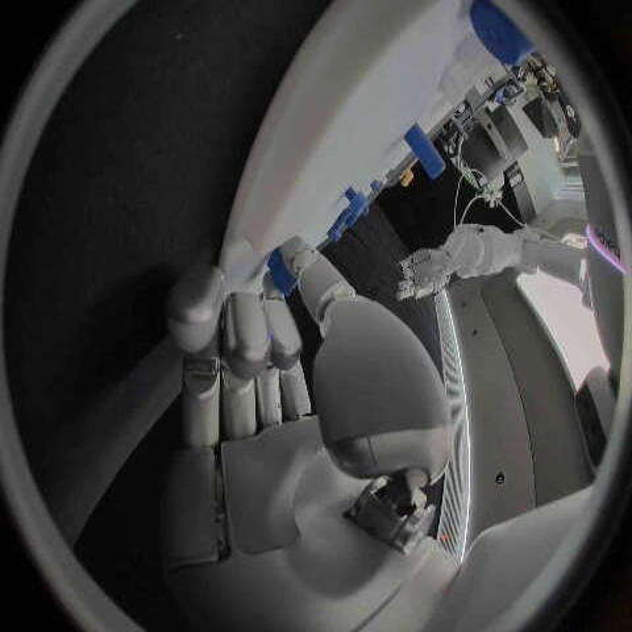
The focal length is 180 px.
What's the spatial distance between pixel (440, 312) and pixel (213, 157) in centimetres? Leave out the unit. 327
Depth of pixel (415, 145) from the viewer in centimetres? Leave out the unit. 10
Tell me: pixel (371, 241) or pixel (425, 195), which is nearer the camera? pixel (371, 241)
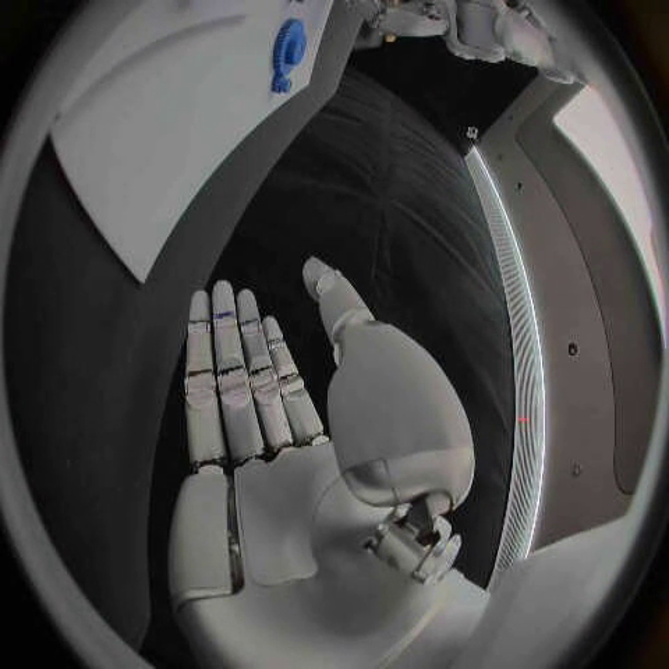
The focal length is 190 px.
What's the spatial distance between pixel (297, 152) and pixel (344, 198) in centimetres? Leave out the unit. 32
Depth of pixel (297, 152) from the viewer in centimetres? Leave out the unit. 77
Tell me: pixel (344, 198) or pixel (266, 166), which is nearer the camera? pixel (266, 166)
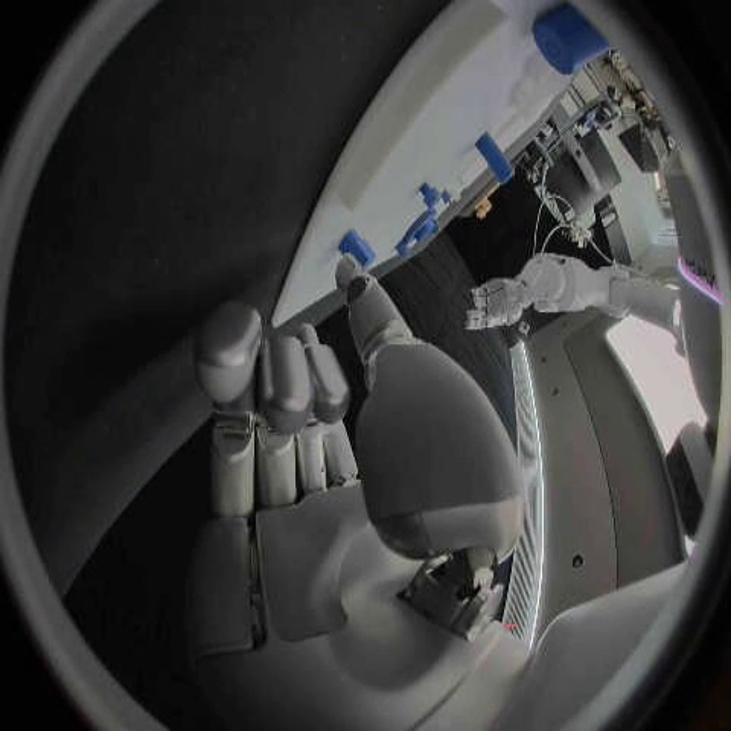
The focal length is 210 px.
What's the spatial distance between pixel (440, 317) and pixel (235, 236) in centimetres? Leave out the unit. 156
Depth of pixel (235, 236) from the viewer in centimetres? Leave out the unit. 7
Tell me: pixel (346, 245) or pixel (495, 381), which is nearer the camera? pixel (346, 245)
